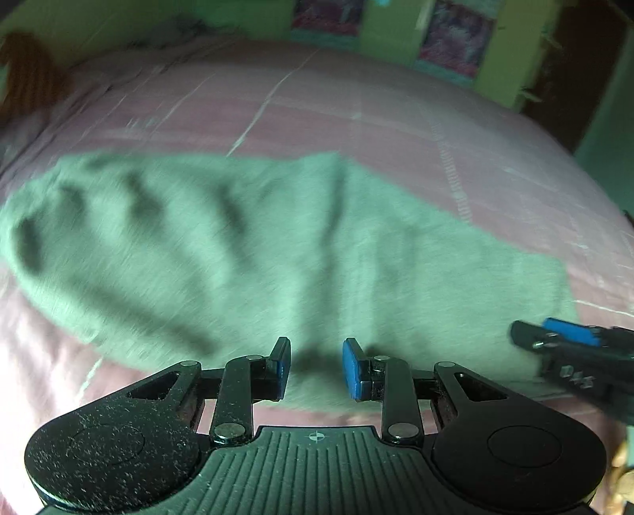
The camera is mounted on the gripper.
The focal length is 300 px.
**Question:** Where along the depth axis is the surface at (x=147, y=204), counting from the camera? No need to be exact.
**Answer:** It's 21 cm away.

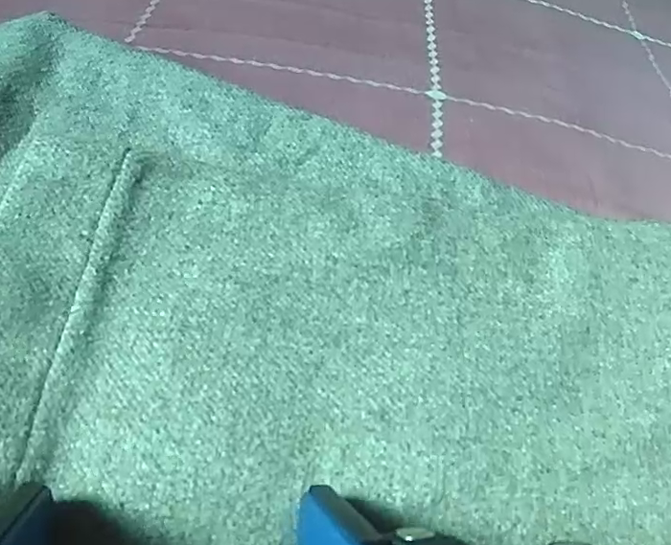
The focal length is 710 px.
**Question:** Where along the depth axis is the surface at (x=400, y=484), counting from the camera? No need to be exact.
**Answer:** It's 16 cm away.

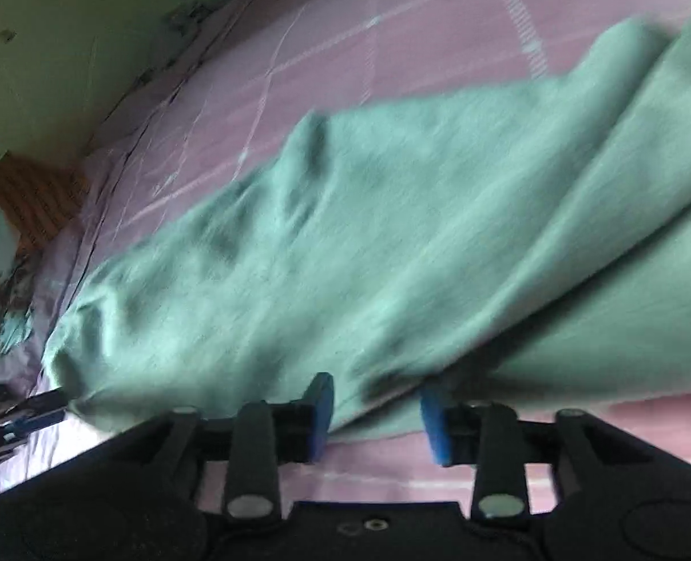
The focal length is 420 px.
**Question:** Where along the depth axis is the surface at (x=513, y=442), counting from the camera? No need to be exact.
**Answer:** It's 7 cm away.

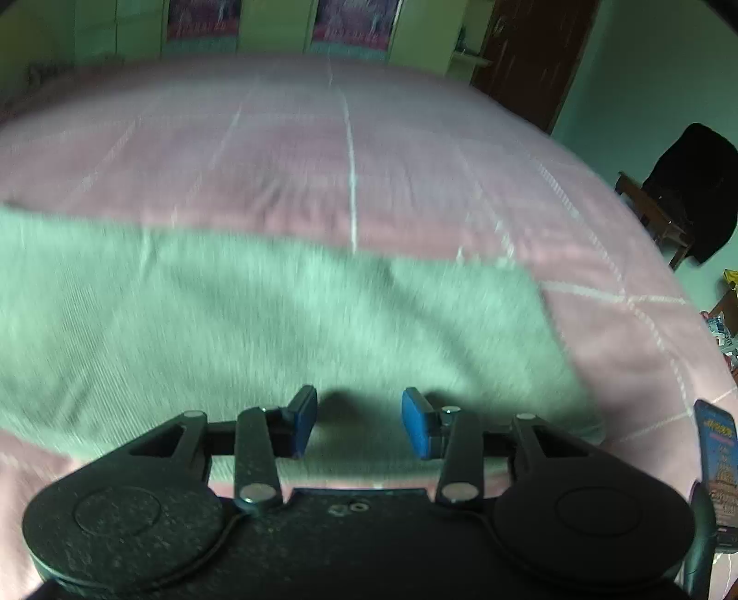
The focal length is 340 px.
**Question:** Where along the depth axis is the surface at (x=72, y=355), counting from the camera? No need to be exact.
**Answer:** It's 14 cm away.

